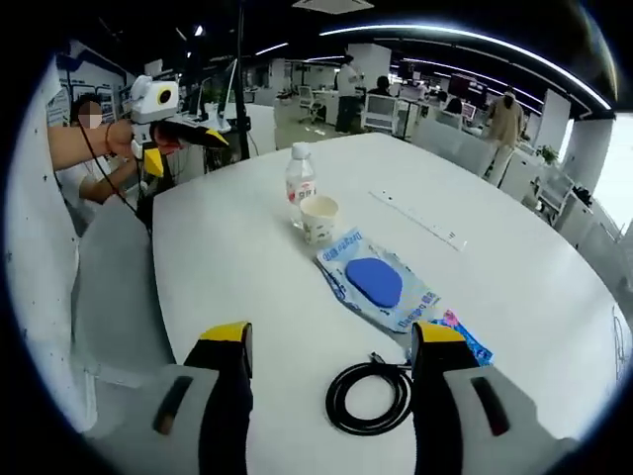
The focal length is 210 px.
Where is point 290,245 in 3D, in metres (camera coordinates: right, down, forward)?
(-0.074, 0.031, 0.406)

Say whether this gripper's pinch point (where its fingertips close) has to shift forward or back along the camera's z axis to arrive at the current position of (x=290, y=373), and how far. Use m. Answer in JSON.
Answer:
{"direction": "forward", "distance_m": 0.098}

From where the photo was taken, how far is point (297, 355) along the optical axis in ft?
0.809

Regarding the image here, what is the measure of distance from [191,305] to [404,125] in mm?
3929

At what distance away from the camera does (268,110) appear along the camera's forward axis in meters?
1.897

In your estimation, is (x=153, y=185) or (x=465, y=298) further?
(x=153, y=185)

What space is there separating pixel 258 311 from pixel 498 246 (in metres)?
0.590

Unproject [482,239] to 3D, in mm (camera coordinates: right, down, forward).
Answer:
(406, 26, 441)

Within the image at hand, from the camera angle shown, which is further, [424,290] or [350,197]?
[350,197]

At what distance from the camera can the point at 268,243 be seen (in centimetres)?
40.7

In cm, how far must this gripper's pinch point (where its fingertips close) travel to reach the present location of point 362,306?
19.2

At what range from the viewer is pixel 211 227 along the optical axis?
1.432ft

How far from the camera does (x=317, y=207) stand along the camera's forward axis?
1.271 feet

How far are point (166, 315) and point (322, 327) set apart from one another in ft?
0.901

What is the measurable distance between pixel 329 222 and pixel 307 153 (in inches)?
5.07

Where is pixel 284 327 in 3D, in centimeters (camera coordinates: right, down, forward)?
(-6.4, 14.3, 27.9)

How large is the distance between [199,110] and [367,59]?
500.5cm

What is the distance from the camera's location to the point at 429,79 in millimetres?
3122

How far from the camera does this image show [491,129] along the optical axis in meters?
1.648

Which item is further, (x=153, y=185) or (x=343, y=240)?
(x=153, y=185)

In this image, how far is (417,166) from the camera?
2.488 ft

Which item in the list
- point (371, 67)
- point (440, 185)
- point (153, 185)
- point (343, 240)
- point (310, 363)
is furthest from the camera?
point (371, 67)

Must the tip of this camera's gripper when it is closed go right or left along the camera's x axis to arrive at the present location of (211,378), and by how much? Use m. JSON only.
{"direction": "left", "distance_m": 0.054}

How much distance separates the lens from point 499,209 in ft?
1.883

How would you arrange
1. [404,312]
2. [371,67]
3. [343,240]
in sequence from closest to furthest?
1. [404,312]
2. [343,240]
3. [371,67]

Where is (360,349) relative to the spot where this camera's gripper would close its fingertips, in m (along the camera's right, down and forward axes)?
(0.034, 0.113, 0.129)
